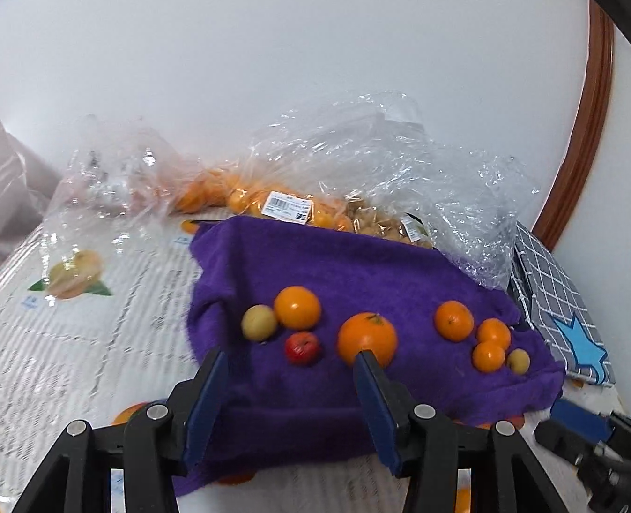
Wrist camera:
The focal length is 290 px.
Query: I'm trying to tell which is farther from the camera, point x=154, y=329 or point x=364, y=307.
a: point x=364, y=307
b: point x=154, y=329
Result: a
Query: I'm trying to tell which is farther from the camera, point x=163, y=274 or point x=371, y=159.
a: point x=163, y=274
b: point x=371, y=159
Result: b
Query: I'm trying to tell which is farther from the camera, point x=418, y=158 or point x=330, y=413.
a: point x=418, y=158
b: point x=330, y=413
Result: a
